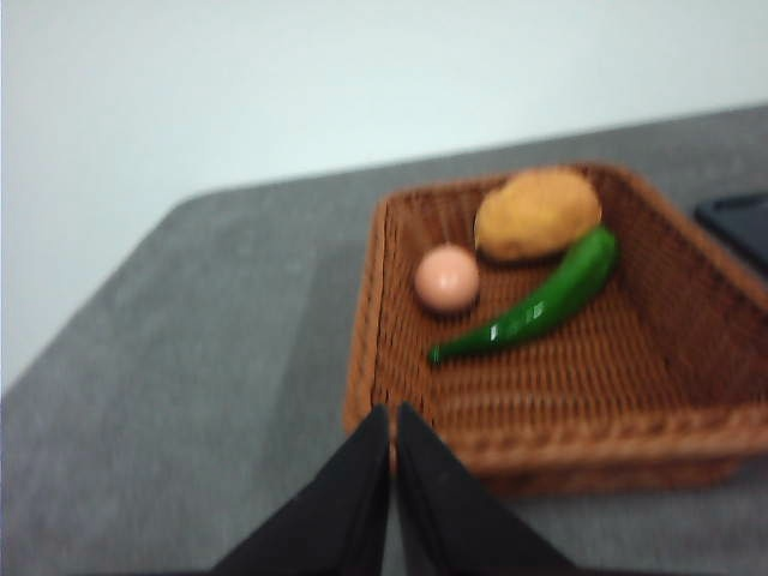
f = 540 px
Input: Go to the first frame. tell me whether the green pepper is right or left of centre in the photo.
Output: right
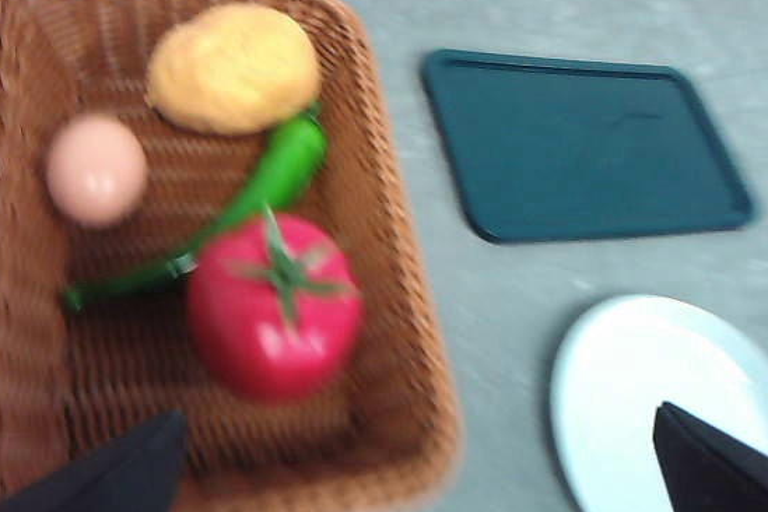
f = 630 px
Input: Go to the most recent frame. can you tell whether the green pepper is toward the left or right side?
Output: left
